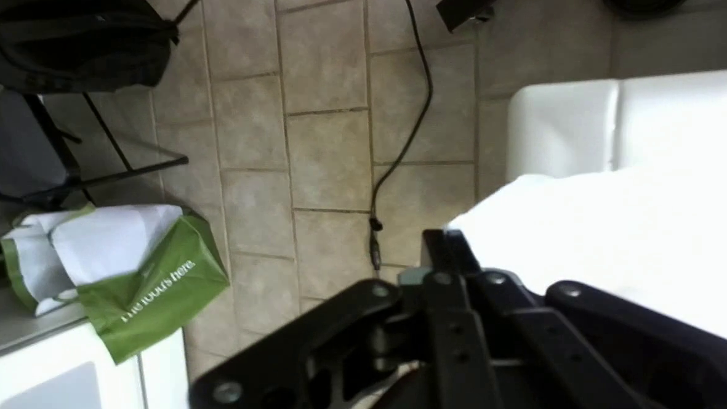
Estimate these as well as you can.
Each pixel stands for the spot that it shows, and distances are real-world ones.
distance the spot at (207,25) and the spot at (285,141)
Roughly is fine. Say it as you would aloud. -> forty-nine centimetres
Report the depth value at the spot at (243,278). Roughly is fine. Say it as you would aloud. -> one hundred sixty-seven centimetres
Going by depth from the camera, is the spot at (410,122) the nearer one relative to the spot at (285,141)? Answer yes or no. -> yes
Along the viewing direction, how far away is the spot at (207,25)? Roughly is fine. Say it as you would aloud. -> one hundred fifty-four centimetres
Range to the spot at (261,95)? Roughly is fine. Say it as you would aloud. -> one hundred forty-nine centimetres
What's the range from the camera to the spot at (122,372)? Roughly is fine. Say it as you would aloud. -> one hundred sixty centimetres
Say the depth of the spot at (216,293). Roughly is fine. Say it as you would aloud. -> one hundred sixty-three centimetres
